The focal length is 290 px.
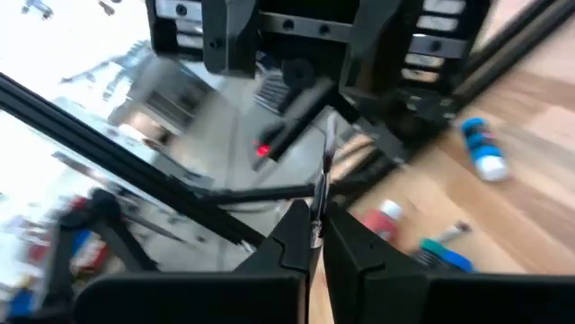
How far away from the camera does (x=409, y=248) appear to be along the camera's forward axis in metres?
0.417

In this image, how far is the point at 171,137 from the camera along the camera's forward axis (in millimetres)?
4871

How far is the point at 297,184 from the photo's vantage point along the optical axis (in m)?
0.542

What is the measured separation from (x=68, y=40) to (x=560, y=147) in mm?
4541

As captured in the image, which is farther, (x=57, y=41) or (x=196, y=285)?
(x=57, y=41)

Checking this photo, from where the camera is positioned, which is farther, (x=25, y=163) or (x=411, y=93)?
(x=25, y=163)

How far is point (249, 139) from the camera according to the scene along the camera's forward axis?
1.073m

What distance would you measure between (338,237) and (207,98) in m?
5.471

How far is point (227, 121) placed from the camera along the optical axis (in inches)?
194.75

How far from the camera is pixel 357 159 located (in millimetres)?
621

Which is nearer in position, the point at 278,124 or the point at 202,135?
the point at 278,124

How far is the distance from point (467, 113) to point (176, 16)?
480mm

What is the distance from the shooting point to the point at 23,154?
11.211ft

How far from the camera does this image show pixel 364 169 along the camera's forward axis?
1.851 feet

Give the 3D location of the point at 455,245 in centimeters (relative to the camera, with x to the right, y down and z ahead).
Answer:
(21.5, 10.5, 37.2)

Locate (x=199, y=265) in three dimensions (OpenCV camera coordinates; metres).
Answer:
(-0.929, 1.084, 3.089)

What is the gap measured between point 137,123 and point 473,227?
16.627 feet
